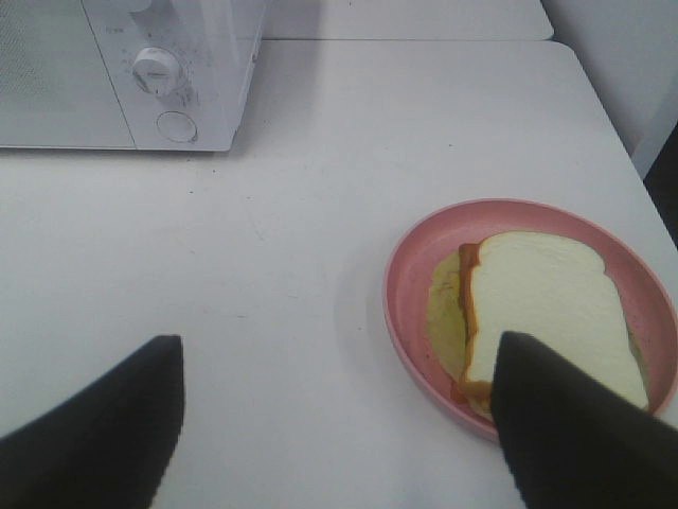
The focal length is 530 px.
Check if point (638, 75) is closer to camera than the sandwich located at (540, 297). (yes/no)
no
